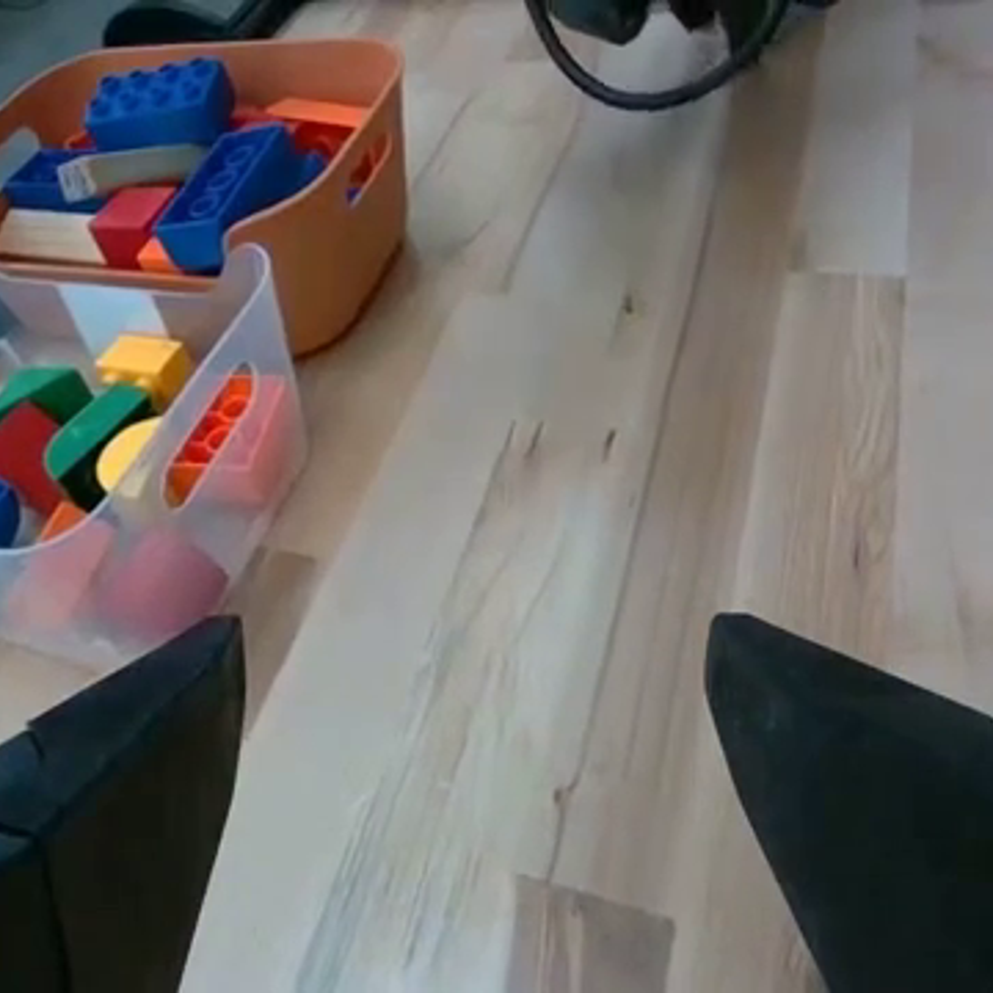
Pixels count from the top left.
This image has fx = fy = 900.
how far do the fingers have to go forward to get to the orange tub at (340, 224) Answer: 28 centimetres
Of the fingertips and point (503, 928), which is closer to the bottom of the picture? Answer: point (503, 928)
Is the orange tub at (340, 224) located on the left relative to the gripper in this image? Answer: yep
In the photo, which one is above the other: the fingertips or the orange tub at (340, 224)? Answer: the orange tub at (340, 224)
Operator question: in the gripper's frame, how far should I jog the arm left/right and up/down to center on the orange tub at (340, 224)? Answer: left 3 centimetres / up 4 centimetres
